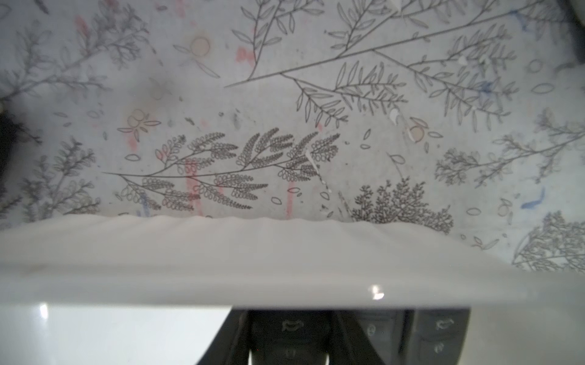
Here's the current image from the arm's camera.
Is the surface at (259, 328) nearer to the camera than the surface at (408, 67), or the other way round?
The surface at (259, 328).

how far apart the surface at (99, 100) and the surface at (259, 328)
About 11.5 centimeters.

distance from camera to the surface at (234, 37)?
About 9.0 centimeters.

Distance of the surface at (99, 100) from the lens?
About 9.3 centimeters.

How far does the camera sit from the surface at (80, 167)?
About 9.7 centimeters.

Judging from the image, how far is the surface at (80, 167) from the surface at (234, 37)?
About 9.2 centimeters.

